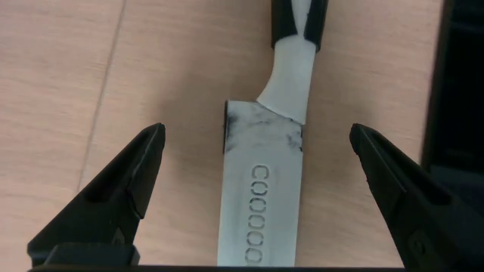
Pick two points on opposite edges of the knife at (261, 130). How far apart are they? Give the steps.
Physical span ≈ 4.7 cm
Opposite edges: (225, 126), (302, 136)
Span in the image = √((302 − 225)² + (136 − 126)²) = 78 px
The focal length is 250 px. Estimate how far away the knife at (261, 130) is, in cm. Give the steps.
Distance = focal length × physical span ÷ span in the image = 250 × 4.7 ÷ 78 = 15.1 cm
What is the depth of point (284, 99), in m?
0.150
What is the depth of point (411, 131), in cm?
16.5
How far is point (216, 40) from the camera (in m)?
0.174
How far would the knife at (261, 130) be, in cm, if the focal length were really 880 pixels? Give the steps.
Distance = focal length × physical span ÷ span in the image = 880 × 4.7 ÷ 78 = 53.0 cm
